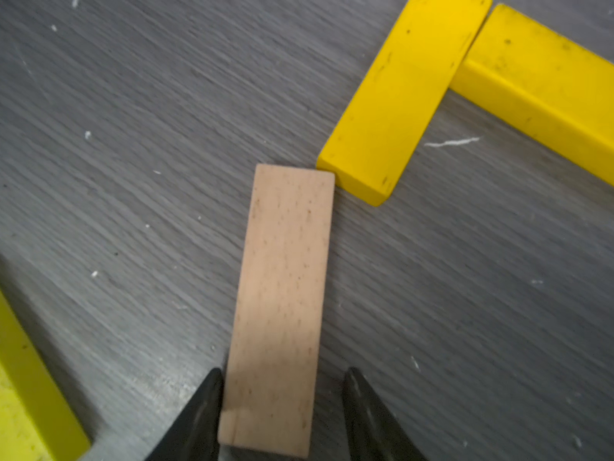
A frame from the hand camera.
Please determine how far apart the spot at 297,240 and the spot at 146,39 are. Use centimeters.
Straight line: 11.4 cm.

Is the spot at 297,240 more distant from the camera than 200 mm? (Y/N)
N

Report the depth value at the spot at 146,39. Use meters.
0.115 m or so.

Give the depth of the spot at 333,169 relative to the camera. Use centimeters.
9.4 cm or so.

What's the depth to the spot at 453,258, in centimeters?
It's 10.4 cm away.

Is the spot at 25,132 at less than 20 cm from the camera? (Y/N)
Y

